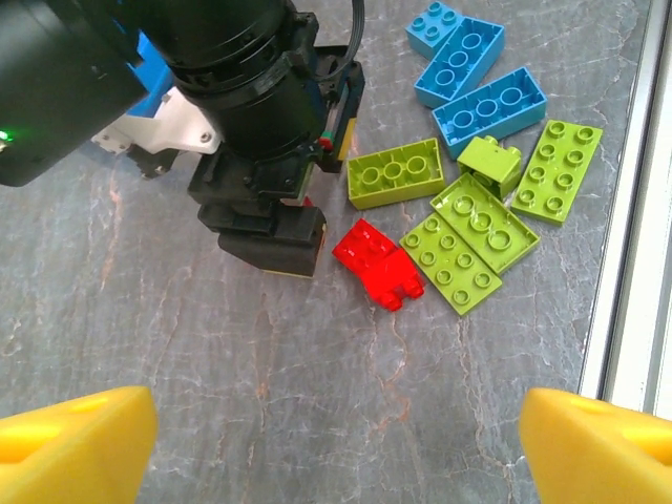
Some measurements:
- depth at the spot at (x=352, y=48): 0.209 m
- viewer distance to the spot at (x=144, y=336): 0.348 m
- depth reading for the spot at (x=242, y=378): 0.300 m
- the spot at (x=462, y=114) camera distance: 0.273 m
